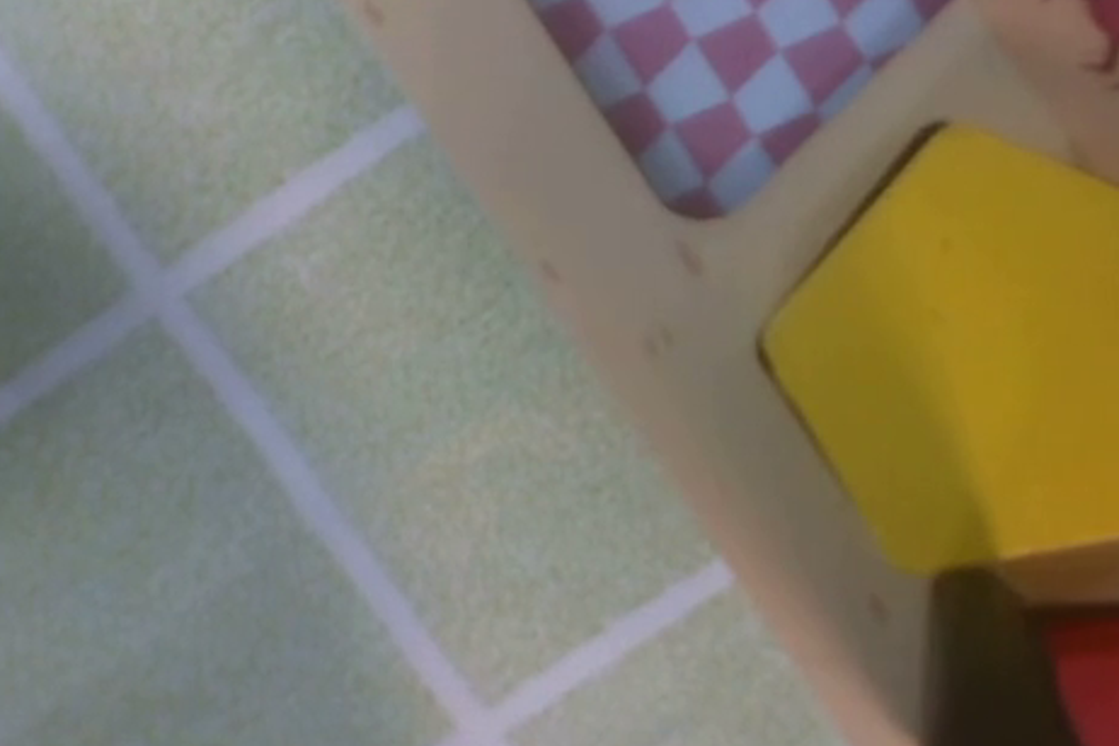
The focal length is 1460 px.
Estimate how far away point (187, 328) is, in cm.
13.3
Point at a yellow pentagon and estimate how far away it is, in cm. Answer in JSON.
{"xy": [999, 349], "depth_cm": 12.2}
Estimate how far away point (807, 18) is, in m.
0.13
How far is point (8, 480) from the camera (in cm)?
13.6
